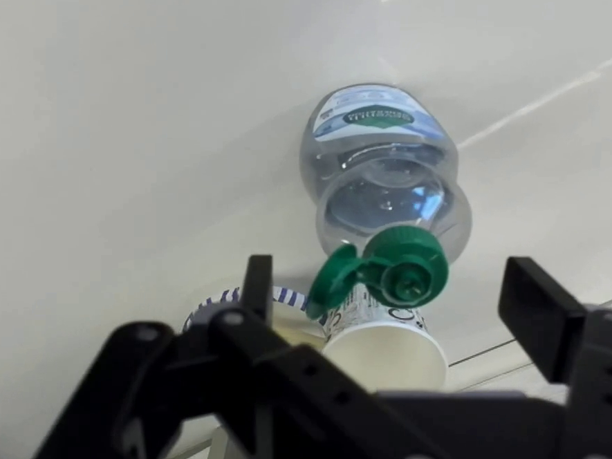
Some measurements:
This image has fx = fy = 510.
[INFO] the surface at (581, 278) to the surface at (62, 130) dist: 43.3 centimeters
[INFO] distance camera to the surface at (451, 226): 20.2 centimeters
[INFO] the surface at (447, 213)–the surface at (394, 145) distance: 5.0 centimeters
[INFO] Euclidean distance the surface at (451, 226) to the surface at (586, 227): 26.3 centimeters
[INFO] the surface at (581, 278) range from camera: 42.9 centimeters
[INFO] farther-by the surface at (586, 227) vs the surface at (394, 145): 17.2 centimeters
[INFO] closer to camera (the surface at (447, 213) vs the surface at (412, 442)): the surface at (412, 442)
